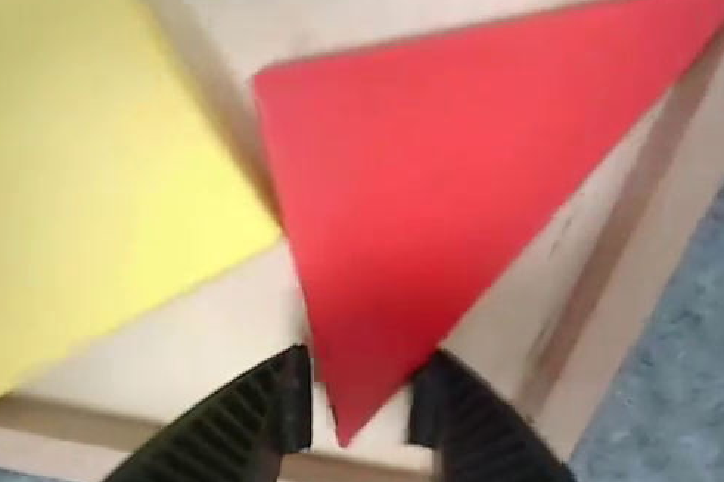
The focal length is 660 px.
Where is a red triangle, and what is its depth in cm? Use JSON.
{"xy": [426, 154], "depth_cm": 10.4}
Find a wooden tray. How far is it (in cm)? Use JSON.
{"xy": [550, 333], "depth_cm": 12.1}
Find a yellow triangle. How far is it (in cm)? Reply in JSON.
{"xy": [102, 198], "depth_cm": 10.5}
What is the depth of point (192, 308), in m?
0.119
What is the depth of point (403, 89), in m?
0.099
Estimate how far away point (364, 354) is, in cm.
11.9
